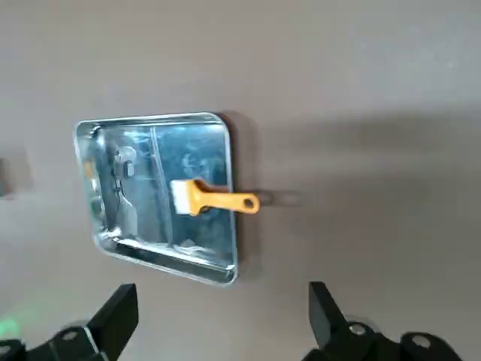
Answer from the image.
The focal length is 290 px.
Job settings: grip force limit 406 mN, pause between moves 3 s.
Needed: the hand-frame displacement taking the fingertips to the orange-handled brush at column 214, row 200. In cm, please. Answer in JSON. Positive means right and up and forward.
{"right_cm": -2.2, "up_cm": 1.4, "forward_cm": 17.4}
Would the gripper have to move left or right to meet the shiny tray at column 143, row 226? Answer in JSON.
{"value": "left"}
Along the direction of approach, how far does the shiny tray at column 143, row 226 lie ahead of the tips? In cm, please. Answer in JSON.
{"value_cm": 27.1}
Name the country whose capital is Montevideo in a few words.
Uruguay
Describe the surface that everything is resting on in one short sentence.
It is a plain, smooth, greyish-beige surface with soft shadows on it.
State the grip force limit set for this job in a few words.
406 mN
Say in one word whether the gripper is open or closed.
Open
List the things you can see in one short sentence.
There is a shiny metal tray, a brush with a yellow-orange handle, two black gripper fingers and a bit of something teal at the left edge.
